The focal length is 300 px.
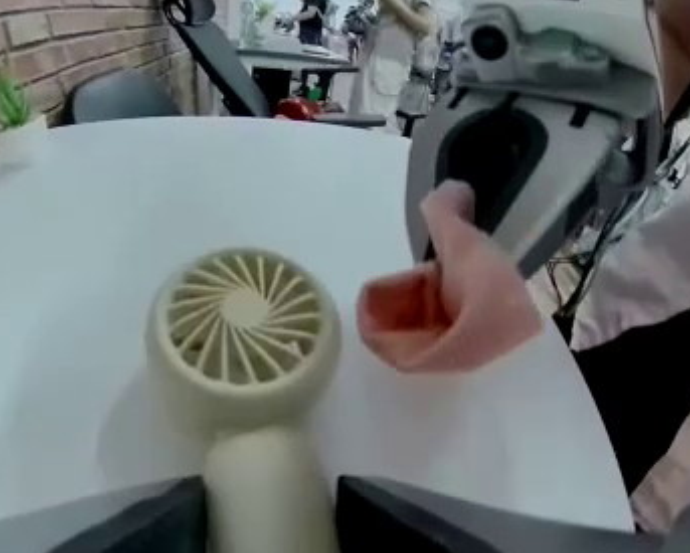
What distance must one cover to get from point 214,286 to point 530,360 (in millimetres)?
189

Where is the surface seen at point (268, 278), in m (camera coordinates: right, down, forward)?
(-0.026, 0.000, 0.103)

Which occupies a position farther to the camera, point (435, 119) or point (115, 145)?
point (115, 145)

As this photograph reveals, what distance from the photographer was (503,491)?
0.381 ft

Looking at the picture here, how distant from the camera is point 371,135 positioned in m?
0.406

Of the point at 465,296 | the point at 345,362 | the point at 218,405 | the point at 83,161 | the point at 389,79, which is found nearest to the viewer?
the point at 218,405

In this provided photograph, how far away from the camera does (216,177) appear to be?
9.78 inches

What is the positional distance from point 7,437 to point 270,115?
1259 mm

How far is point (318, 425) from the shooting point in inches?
4.63

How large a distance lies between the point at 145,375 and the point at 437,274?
0.428ft

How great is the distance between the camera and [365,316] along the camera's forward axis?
4.70 inches

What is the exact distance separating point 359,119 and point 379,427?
99.4 centimetres

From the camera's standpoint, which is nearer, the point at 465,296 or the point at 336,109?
the point at 465,296

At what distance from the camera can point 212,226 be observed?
198mm

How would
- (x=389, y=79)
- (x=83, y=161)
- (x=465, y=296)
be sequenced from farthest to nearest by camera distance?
1. (x=389, y=79)
2. (x=83, y=161)
3. (x=465, y=296)

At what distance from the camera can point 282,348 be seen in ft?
0.292

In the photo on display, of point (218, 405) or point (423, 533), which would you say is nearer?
point (423, 533)

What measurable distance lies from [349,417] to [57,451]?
0.419ft

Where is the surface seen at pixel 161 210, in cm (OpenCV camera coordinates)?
(-13.3, -5.5, 20.0)

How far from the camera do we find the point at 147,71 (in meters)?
0.758

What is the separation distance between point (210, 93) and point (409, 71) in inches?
42.31

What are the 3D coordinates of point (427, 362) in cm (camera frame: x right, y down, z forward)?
(2.8, 2.8, 10.1)

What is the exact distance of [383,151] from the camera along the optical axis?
36.9 centimetres
